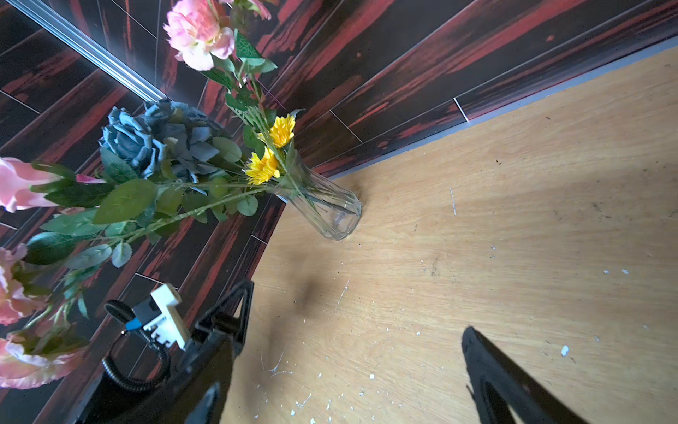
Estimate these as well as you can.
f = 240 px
**Question:** Does the pink rose at (x=198, y=37) come after or before the image centre in a right-to-left scan?
**Answer:** after

**Question:** With one ping from a sonar on the camera, would it pick up the echo off the pink rose at (x=198, y=37) before the one off the yellow sunflower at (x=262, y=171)?
**Answer:** yes

**Question:** If the vase were shoved sideways into the pink rose at (x=198, y=37), which side of the vase would take the hit, left or right, as the camera sees it?
**Answer:** left

**Question:** In a camera frame with z pointing forward, is the z-offset from the yellow sunflower to the pink rose at (x=198, y=37) positive or negative?
**Answer:** negative

